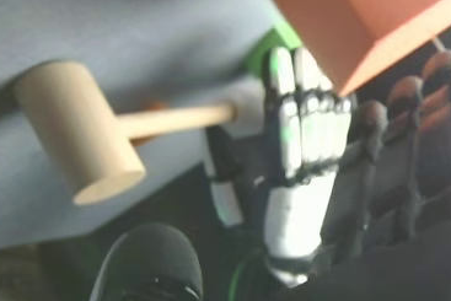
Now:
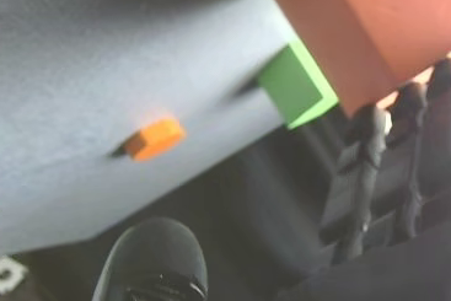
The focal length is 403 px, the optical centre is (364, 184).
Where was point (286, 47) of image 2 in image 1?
[273, 30]
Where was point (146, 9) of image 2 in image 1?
out of view
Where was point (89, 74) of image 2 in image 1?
[78, 53]
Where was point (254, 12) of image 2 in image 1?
out of view
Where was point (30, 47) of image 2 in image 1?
[20, 23]
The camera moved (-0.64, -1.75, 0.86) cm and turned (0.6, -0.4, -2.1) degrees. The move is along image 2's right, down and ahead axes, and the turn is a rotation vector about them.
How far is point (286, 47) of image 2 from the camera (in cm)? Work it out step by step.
In image 1: (273, 30)
Lens distortion: small
Corrected for the turn = (273, 30) rotated by (-0.6, 0.4, 2.1) degrees = (282, 32)
Parallax in y = 32 - 47 = -15 px
Pixels from centre = 32 - 184 = -152 px
Depth = (focal length · move down - pixels from centre · move ahead) / parallax = (403 · (-1.75) - (-152) · 0.86) / (-15) = (-705.25 - (-130.72)) / (-15) = -574.53 / (-15) = 38.3 cm
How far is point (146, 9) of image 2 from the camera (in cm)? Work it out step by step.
In image 1: out of view, so can't triangulate
Depth ≈ 20.3 cm
